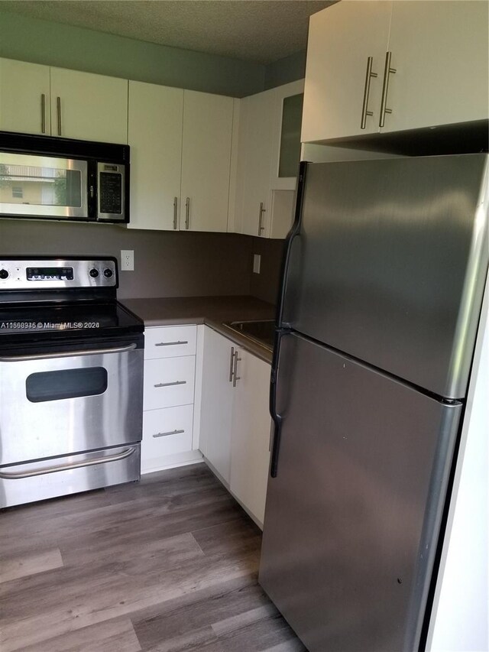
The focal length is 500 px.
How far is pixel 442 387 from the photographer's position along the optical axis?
3.75 ft

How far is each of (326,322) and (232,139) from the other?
176cm

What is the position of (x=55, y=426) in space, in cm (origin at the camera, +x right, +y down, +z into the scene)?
(-90, 48, 240)

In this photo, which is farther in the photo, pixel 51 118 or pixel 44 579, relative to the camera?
pixel 51 118

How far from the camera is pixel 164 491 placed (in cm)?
268

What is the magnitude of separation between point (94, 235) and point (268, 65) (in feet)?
4.93

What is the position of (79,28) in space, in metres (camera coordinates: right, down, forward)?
(-0.86, -1.55, 2.63)

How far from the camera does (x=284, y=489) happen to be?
178 centimetres

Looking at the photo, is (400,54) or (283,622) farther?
(283,622)

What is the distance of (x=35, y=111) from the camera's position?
7.82 ft

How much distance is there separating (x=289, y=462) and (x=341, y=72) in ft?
4.06

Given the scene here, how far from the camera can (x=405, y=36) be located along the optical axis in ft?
4.10

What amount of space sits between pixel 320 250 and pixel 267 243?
1.72 meters

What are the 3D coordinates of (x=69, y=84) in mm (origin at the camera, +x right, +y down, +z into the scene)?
(-839, -1161, 2424)

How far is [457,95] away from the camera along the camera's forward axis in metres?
1.11

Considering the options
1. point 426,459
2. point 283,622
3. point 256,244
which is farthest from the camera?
point 256,244

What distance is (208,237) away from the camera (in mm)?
3238

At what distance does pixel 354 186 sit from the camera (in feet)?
4.47

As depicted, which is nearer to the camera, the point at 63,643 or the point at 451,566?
the point at 451,566

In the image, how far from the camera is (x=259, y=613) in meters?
1.93

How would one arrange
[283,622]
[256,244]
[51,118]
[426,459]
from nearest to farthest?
[426,459] → [283,622] → [51,118] → [256,244]

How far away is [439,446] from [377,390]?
214 millimetres

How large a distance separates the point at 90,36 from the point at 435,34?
2130 millimetres
